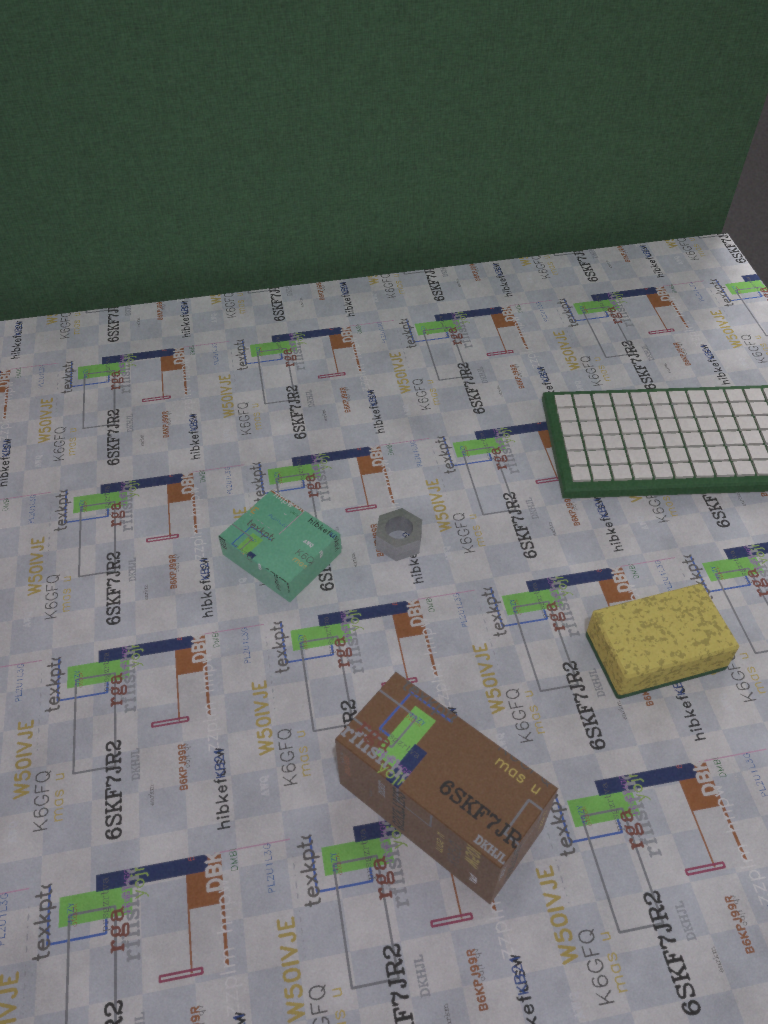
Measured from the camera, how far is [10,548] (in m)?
0.804

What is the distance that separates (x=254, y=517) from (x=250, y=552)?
3.8 cm

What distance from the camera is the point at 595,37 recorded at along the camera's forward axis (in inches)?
35.62

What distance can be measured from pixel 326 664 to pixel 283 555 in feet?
0.329

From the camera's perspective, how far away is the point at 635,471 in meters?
0.833

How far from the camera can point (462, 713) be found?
2.303ft

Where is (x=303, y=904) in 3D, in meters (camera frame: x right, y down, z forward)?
(-0.055, 0.267, 0.615)

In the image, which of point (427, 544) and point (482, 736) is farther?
point (427, 544)

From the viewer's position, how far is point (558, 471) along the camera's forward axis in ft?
2.776

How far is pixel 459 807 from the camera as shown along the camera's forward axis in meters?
0.576

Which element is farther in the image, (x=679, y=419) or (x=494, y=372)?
(x=494, y=372)

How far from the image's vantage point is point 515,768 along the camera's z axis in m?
0.592

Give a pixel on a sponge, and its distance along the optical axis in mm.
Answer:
(660, 640), 699 mm

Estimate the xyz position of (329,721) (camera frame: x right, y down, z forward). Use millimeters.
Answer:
(-42, 162, 699)

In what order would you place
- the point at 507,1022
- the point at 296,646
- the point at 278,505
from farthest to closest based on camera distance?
the point at 278,505, the point at 296,646, the point at 507,1022

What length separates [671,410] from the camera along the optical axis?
882 mm

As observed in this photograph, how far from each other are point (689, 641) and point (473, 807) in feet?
0.768

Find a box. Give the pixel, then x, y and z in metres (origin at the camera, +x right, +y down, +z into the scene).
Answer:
[280, 544], at (-0.088, 0.028, 0.769)

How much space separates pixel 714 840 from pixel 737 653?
0.159 meters
